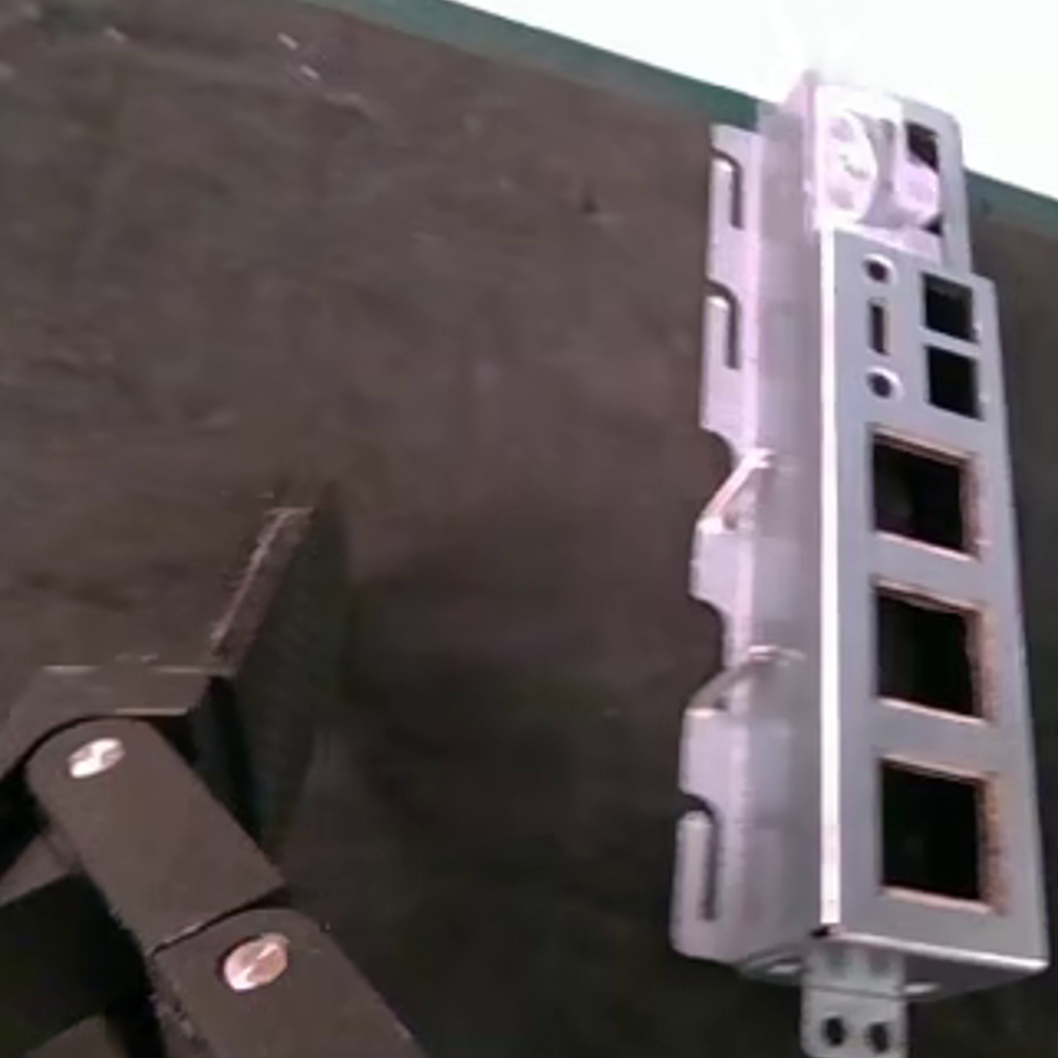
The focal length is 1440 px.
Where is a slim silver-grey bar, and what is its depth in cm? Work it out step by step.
Position in the image: (865, 571)
Endpoints: (690, 573), (1020, 573)
Apparent size = 1020 − 690 = 330 px
Real size ≈ 4.1 cm
Distance from the camera = focal length × real size ÷ apparent size = 1440 × 4.1 ÷ 330 = 17.9 cm
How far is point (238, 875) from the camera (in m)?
0.10
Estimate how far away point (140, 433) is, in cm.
16.2
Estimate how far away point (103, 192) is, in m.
0.17
